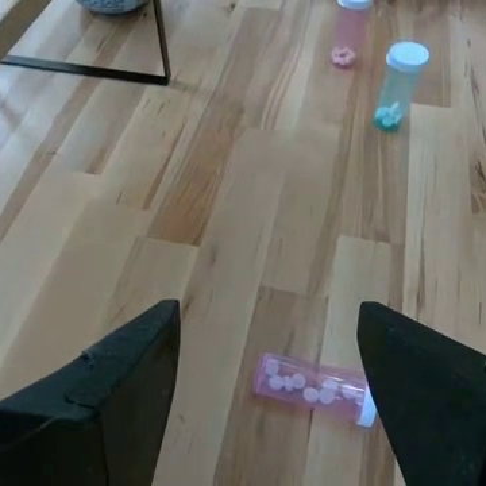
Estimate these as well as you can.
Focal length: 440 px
Input: In the image from the wrist camera, what shift lines the gripper up on the white cap at pixel x=407, y=58? No need to be exact. Say it as you would aloud.
Output: ten centimetres to the right and eight centimetres up
Input: how far left right up down to get on the pink bottle at pixel x=326, y=389
No need to be exact. Say it as you would aloud.
Output: four centimetres to the right and ten centimetres down
Input: From the tips of the fingers, how far forward along the approach axis is the pink bottle at pixel x=326, y=389? No need to be exact. Say it as you would aloud.
Output: ten centimetres
